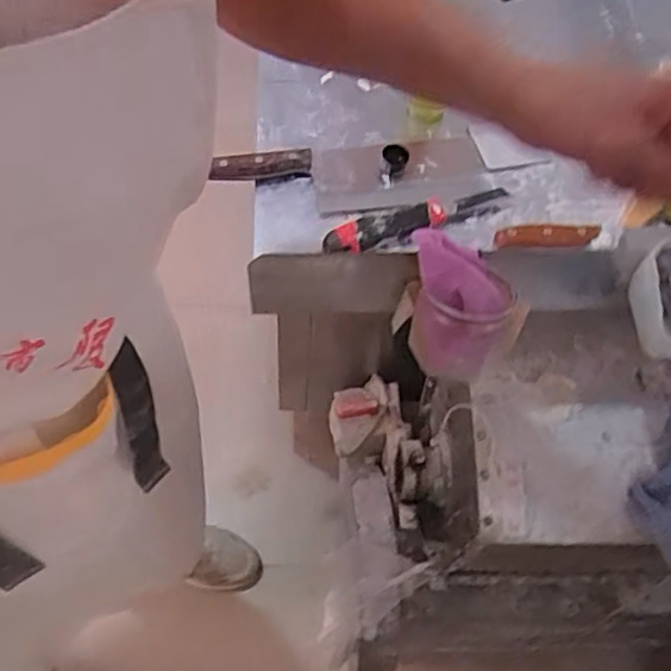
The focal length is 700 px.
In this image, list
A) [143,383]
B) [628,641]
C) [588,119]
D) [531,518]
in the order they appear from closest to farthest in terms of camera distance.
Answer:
[588,119] → [143,383] → [531,518] → [628,641]

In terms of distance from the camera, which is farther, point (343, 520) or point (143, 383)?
point (343, 520)

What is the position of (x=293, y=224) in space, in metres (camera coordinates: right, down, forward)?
(-0.047, -0.124, 0.778)

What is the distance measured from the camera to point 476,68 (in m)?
0.456

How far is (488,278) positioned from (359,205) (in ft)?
0.715

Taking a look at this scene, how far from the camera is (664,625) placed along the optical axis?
1.220 meters

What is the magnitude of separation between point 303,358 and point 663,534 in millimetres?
615

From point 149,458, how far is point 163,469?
29mm

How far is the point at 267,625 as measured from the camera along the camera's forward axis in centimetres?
138.5

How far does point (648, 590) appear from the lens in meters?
1.118

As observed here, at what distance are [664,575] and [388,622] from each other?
0.405 meters

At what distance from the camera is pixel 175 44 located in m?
0.269

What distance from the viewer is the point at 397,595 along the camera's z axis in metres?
0.999

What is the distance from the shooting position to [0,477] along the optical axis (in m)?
0.422

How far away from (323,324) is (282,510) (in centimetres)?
52.6

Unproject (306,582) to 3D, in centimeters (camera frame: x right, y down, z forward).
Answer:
(-6.0, 50.8, 143.8)

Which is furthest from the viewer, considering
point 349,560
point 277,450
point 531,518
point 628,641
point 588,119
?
point 277,450

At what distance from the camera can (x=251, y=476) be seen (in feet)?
4.777

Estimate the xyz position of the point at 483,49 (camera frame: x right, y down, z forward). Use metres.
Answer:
(0.097, -0.187, 0.458)

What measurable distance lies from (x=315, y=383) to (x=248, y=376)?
295 millimetres

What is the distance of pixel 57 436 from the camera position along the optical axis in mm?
444

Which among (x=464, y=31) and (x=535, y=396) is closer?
(x=464, y=31)

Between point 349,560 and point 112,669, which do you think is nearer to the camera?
point 349,560
